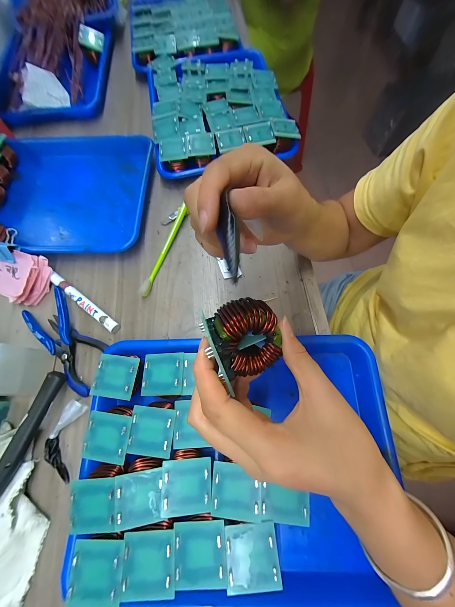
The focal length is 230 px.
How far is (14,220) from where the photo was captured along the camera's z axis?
0.407m

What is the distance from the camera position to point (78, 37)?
564 mm

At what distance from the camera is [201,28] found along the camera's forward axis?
56.3 centimetres

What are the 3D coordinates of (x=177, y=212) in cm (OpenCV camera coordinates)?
(-8.4, -15.3, 38.2)

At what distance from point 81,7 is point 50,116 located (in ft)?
1.330

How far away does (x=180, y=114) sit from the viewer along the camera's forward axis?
1.346 ft

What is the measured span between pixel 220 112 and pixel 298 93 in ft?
3.189

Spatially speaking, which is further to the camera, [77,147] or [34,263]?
[77,147]

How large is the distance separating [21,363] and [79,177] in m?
0.373

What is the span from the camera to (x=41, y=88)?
17.92 inches

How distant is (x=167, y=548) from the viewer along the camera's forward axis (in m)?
0.201

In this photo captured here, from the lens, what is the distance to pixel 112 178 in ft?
1.433

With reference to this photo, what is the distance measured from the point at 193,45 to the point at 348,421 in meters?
0.816

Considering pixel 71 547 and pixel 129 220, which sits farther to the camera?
pixel 129 220

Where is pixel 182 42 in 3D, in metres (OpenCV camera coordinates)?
(-0.107, -0.624, 0.546)

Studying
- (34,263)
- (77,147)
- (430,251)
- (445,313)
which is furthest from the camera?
(77,147)

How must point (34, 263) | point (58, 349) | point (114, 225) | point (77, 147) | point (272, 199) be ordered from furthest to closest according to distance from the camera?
1. point (77, 147)
2. point (114, 225)
3. point (34, 263)
4. point (58, 349)
5. point (272, 199)

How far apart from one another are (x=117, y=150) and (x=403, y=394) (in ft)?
1.939

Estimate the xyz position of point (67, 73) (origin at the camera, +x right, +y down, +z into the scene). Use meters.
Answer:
(-0.377, -0.542, 0.538)

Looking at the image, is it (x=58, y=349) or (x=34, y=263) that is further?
(x=34, y=263)

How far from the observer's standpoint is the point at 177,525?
21.1 centimetres

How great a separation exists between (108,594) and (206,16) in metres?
1.046

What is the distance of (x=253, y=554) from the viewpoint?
20.0cm
